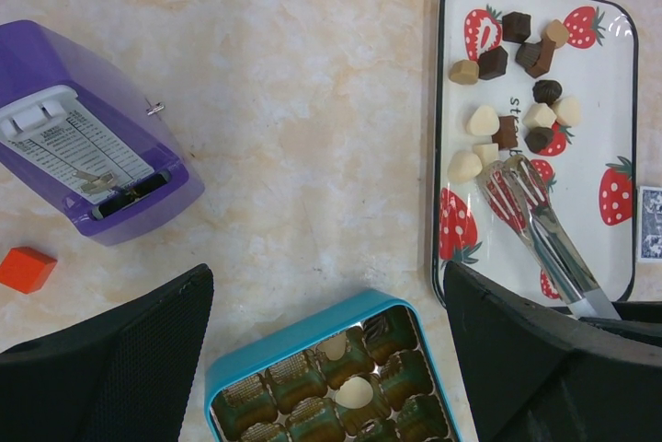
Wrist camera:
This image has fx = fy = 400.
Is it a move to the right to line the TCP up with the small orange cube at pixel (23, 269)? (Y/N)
N
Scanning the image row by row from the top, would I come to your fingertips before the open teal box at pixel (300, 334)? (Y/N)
Y
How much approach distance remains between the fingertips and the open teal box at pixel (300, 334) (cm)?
roughly 5.8 centimetres
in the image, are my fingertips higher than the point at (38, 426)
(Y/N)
Y
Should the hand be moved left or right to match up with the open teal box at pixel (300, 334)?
left
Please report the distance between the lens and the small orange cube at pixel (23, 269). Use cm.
roughly 28.0 centimetres
